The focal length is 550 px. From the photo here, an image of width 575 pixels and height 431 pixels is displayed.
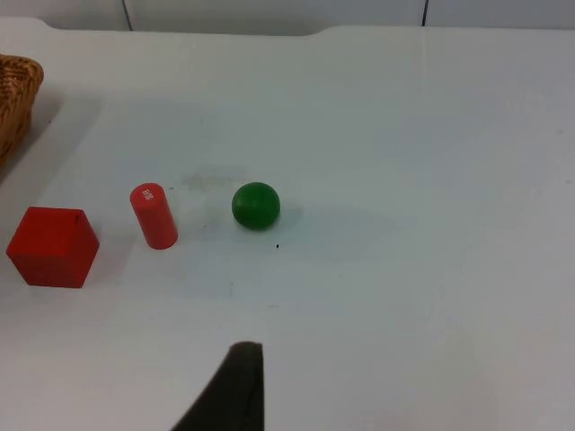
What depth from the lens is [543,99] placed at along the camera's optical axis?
0.617 metres

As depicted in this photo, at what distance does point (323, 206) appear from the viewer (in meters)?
0.528

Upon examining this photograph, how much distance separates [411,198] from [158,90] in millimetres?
333

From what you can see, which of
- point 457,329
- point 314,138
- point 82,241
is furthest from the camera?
point 314,138

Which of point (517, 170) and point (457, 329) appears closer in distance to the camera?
point (457, 329)

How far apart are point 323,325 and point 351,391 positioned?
58mm

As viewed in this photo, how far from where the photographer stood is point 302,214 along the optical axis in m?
0.523

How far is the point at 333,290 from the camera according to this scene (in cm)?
46.5

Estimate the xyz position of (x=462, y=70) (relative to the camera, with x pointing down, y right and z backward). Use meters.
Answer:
(-0.192, 0.209, -0.659)

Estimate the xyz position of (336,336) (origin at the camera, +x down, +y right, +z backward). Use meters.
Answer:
(0.084, 0.040, -0.437)

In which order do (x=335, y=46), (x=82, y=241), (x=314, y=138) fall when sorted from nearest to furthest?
1. (x=82, y=241)
2. (x=314, y=138)
3. (x=335, y=46)

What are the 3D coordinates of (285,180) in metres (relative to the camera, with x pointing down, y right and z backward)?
(-0.051, -0.001, -0.553)

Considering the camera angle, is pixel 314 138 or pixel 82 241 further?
pixel 314 138

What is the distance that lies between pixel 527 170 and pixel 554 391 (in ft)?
0.770

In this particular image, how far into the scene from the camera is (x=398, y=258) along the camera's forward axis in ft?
1.588

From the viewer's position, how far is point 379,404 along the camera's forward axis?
1.310 ft

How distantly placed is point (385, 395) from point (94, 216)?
0.318 m

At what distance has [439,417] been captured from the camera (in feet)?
1.285

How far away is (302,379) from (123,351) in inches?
5.66

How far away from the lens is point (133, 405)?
1.336 ft

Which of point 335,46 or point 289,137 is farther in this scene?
point 335,46

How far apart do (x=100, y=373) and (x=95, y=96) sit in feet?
1.198

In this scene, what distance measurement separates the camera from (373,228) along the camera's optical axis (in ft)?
1.664
